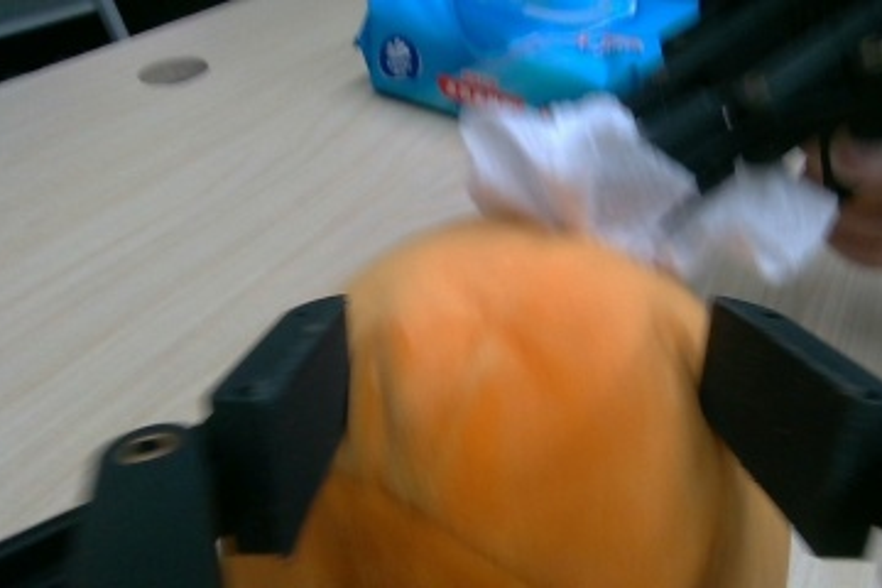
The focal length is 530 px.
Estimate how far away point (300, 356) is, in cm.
7.3
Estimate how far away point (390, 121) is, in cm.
35.1
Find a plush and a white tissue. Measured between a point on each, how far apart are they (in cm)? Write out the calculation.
Plush: at (535, 471), depth ≈ 9.9 cm
White tissue: at (572, 172), depth ≈ 11.6 cm
Gap across the image ≈ 6.0 cm
Depth gap = 11.6 - 9.9 = 1.7 cm
Straight-line distance = √(gap across the image² + depth gap²) = √(6.0² + 1.7²) = 6.2 cm
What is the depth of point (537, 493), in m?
0.10
